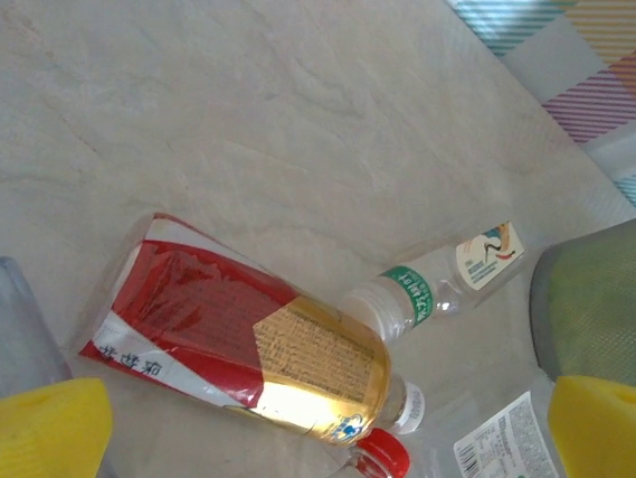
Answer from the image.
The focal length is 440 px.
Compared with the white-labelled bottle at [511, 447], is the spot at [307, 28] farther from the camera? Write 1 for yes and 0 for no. 1
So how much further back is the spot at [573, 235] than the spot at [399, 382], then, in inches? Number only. 9.8
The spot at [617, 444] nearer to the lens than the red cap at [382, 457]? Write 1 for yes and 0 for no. 1
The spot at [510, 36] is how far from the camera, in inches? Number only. 19.7
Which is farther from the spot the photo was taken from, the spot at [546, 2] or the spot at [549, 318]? spot at [546, 2]
